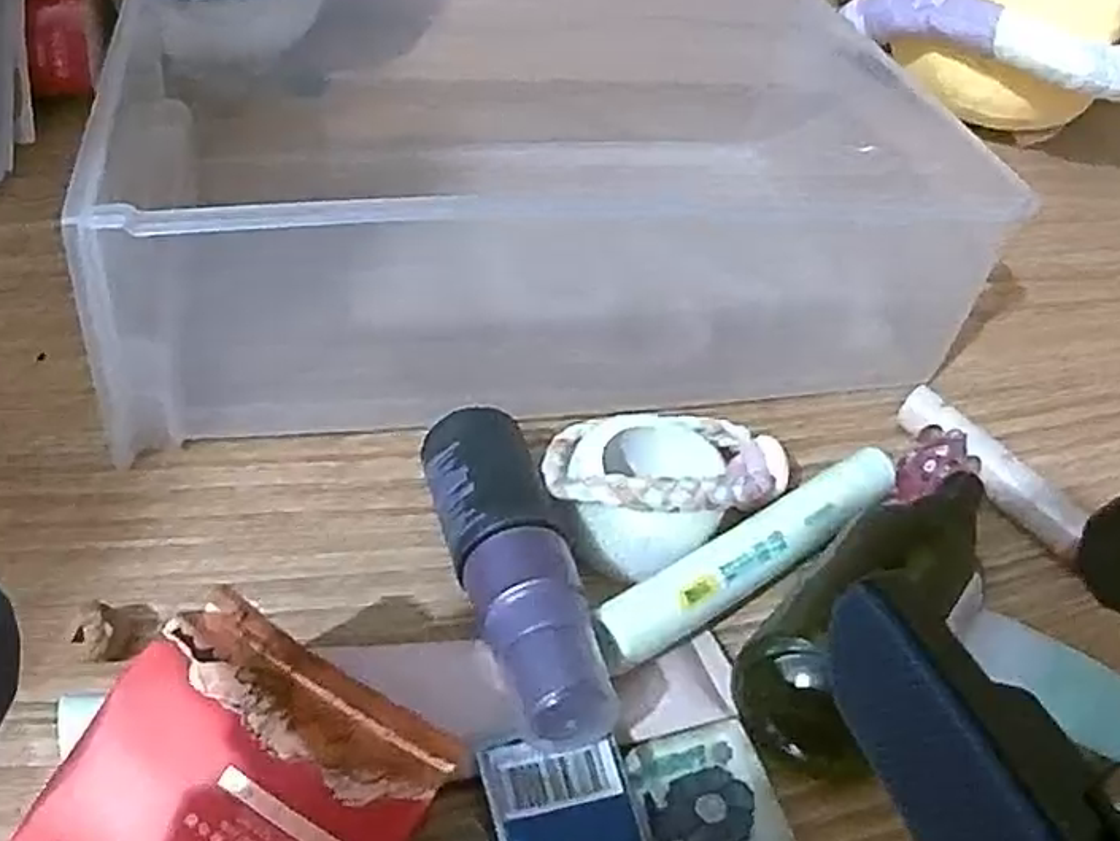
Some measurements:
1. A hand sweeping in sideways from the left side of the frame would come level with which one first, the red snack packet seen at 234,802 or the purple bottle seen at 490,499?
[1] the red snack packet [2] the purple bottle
[1] the red snack packet
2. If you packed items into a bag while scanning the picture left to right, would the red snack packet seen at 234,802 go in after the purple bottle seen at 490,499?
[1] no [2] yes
[1] no
